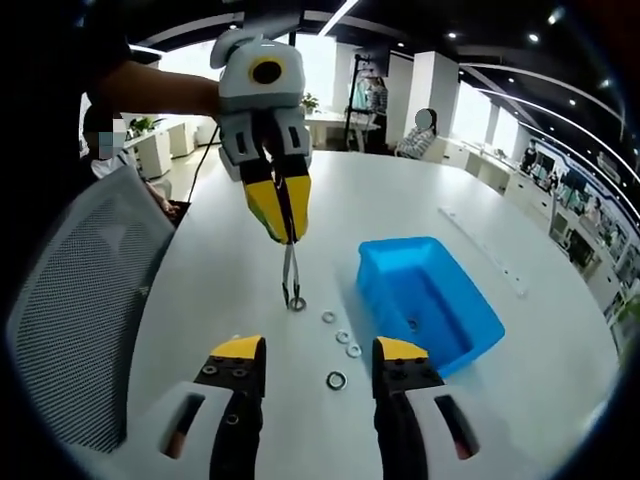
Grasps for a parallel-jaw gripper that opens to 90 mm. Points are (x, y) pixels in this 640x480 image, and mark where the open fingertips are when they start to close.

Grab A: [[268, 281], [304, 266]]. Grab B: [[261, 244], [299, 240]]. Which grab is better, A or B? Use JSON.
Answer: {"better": "A", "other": "misses"}

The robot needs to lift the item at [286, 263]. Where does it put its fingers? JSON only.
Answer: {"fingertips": [[270, 269], [302, 264]]}

